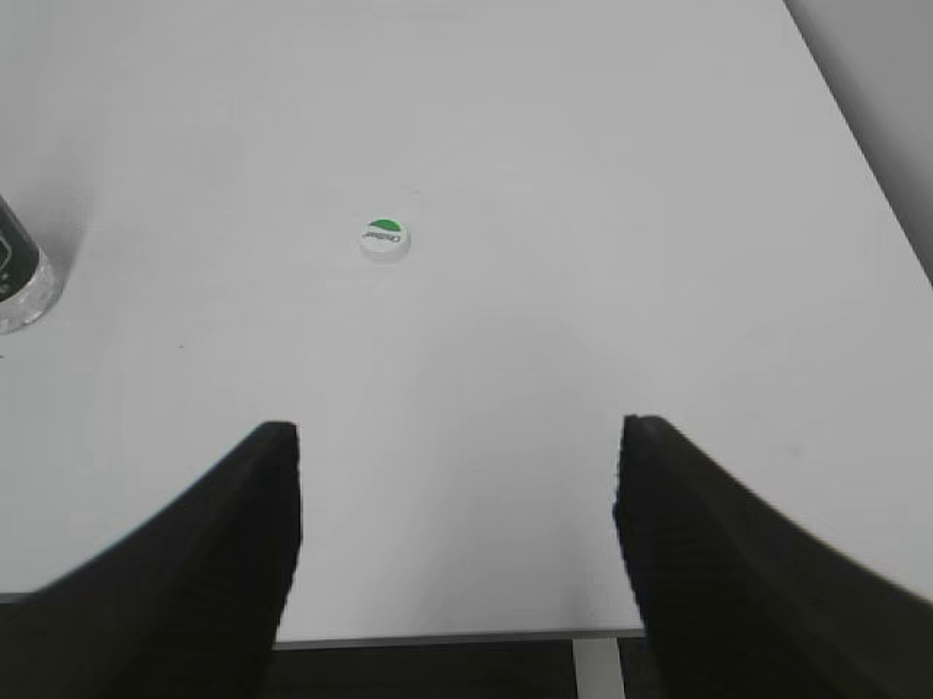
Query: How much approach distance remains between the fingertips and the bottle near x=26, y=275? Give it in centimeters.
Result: 27.7 cm along the approach axis.
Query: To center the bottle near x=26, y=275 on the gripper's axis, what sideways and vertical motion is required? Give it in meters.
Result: Shift 0.234 m to the left and 0.067 m down.
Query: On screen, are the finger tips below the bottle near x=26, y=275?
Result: Yes.
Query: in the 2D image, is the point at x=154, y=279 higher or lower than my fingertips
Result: In the 2D image, the point at x=154, y=279 appears higher than the fingertips.
